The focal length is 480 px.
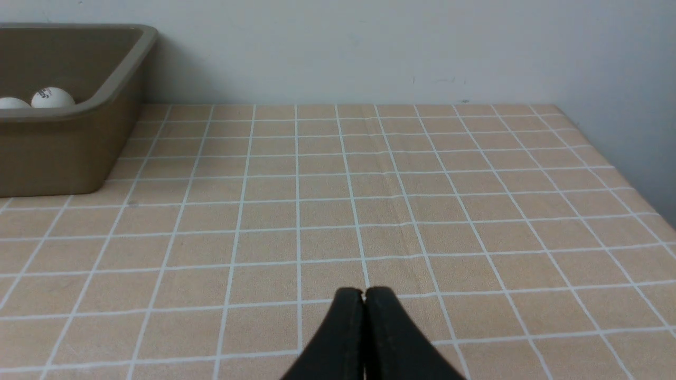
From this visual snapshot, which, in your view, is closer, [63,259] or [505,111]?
[63,259]

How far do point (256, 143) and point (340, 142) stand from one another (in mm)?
88

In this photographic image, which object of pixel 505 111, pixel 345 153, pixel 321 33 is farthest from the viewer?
pixel 505 111

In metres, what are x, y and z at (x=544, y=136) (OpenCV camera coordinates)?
(0.218, -0.069, 0.535)

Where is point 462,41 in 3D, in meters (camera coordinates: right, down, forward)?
(0.131, -0.181, 0.554)

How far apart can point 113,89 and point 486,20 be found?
1.294 feet

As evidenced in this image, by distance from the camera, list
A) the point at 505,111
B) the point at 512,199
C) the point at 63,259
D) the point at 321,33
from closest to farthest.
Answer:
the point at 63,259, the point at 512,199, the point at 321,33, the point at 505,111

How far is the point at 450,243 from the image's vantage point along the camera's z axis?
0.377 m

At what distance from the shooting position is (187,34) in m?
0.529

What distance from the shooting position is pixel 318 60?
0.556 m

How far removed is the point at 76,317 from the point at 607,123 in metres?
0.630

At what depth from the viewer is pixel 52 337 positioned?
29.1cm

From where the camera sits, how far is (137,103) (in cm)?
51.5

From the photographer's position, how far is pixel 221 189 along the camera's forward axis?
1.399 ft

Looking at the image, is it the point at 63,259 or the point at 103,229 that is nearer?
the point at 63,259

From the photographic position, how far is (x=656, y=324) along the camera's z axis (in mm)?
319

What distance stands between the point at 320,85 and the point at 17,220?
13.25 inches

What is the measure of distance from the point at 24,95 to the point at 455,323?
51.1cm

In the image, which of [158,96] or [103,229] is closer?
[103,229]

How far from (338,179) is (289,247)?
10.5 cm

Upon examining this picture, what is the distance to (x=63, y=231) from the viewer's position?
0.371 meters

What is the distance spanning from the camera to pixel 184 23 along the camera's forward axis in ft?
1.713

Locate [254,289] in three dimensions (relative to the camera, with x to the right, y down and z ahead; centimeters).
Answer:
(-6.4, 6.3, 32.9)
